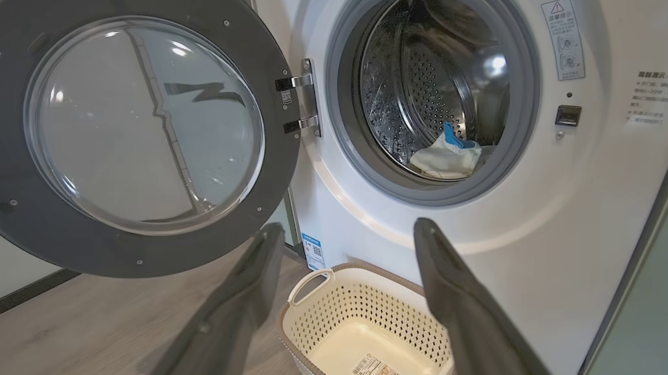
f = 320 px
> In this picture, how far from the camera is the point at column 82, row 224 in centimetres? Spell it out.
forty-three centimetres
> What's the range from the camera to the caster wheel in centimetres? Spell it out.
not in frame
> Which is the more distant of the basket and the point at column 2, row 103?
the basket
> From this vantage point, how far off is the clothes in centimetres? Spell it out.
sixty-two centimetres
